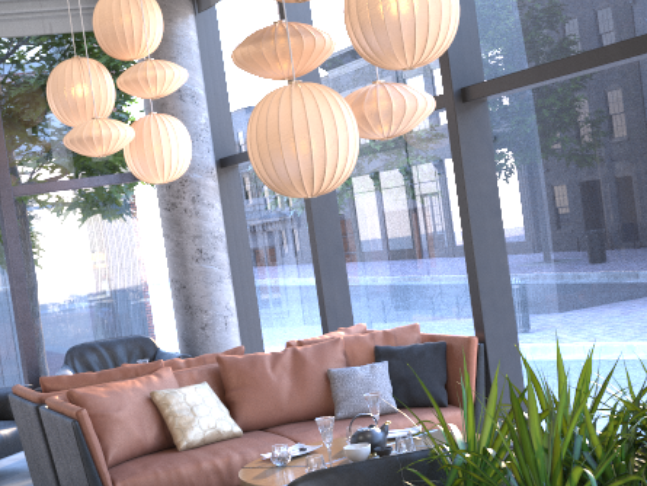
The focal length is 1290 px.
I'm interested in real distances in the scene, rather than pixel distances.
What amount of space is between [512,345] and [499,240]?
56cm

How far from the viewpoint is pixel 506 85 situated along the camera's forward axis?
6412 millimetres

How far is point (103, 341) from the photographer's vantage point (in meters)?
10.1

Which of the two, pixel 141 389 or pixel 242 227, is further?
pixel 242 227

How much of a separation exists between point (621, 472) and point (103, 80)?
601 cm

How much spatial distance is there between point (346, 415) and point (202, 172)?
3.78 m

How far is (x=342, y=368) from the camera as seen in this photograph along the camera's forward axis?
22.6 ft

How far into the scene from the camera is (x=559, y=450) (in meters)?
3.15

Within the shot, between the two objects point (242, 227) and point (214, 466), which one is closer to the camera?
point (214, 466)

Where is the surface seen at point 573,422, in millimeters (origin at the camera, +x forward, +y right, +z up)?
(3190, 615, -443)

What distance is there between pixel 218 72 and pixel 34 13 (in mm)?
1517

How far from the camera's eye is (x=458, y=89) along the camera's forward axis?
6.81 metres

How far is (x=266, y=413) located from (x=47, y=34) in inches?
181

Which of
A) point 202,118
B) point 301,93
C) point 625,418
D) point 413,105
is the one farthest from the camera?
point 202,118

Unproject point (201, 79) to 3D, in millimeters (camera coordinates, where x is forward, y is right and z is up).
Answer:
(10163, -963, 1285)

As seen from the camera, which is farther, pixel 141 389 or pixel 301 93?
pixel 141 389

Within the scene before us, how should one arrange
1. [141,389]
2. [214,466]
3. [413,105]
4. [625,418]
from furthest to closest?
[141,389] → [214,466] → [413,105] → [625,418]

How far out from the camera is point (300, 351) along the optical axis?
6.97m

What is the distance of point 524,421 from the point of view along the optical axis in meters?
3.20

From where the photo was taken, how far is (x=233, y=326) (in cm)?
1016

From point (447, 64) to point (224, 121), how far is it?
12.7ft

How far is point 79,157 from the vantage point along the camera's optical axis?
11541mm

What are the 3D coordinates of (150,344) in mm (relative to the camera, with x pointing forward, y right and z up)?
(10135, -1370, -800)
